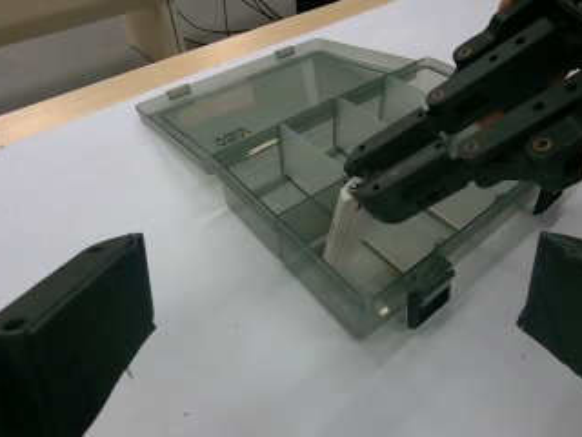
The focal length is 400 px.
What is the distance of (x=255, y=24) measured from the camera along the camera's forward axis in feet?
6.81

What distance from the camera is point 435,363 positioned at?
7.21 inches

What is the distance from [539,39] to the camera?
142 mm

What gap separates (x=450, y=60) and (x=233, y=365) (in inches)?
14.10

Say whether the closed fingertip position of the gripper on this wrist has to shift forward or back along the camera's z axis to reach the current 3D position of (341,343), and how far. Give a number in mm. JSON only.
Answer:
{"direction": "forward", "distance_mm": 81}

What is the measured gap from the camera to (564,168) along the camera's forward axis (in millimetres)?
126

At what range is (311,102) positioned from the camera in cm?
34.3

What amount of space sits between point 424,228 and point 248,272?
10.9 cm

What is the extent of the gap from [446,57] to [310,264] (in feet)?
1.05

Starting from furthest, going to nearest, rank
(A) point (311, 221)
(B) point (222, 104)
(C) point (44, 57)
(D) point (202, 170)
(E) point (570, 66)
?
(C) point (44, 57) > (B) point (222, 104) > (D) point (202, 170) > (A) point (311, 221) > (E) point (570, 66)

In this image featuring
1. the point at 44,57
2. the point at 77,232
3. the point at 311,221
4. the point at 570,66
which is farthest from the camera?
the point at 44,57

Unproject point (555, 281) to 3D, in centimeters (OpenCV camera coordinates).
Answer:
(4.9, 1.2, 7.0)

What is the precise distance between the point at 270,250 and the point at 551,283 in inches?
6.89

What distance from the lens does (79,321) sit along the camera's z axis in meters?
0.07

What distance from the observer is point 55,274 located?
0.247 ft

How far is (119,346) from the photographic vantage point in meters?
0.08

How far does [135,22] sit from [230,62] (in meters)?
1.75

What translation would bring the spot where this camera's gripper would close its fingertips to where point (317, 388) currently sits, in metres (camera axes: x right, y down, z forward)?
(-0.003, 0.071, 0.067)

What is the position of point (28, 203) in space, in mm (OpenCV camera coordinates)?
(-179, -11, 273)

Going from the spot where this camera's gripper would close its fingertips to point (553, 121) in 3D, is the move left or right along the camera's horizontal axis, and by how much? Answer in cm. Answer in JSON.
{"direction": "right", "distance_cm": 7.3}

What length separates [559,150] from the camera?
0.12 m

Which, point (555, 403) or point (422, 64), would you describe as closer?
point (555, 403)

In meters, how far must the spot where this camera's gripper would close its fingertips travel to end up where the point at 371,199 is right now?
0.05

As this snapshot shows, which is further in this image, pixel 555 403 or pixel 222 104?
pixel 222 104

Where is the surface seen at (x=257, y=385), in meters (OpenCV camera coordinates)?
(-0.015, 0.077, 0.182)

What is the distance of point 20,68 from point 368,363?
2328 millimetres

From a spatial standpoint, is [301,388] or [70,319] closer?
[70,319]
